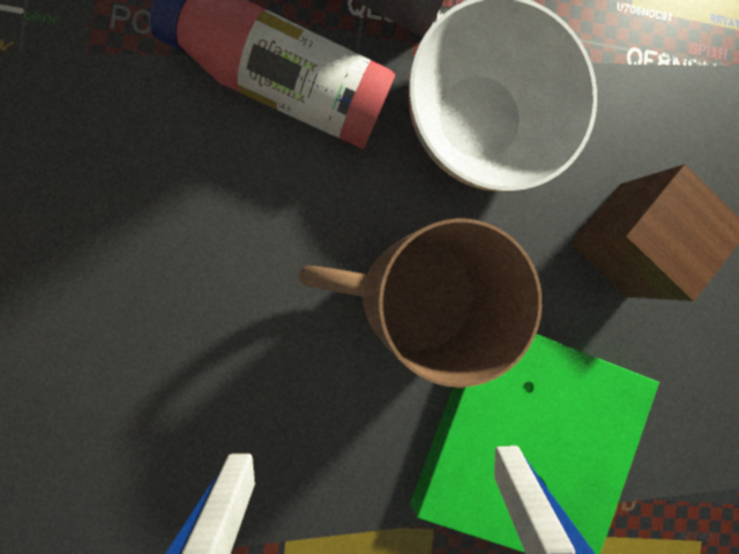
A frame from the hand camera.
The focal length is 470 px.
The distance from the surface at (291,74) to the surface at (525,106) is 144 millimetres.
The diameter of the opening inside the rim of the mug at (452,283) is 70 millimetres.
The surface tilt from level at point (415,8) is 90°.
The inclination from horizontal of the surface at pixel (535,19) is 79°.
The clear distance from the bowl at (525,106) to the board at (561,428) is 72 millimetres.
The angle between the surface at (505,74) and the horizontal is 39°.
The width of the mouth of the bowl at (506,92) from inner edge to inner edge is 99 millimetres.
